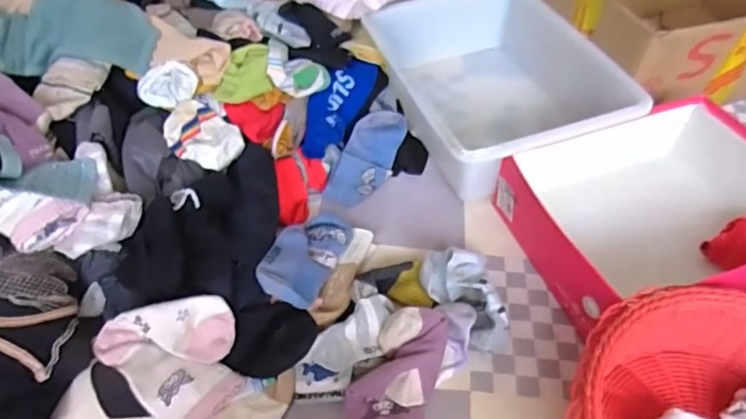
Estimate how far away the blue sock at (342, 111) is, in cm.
75.4
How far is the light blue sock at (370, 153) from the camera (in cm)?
76.2
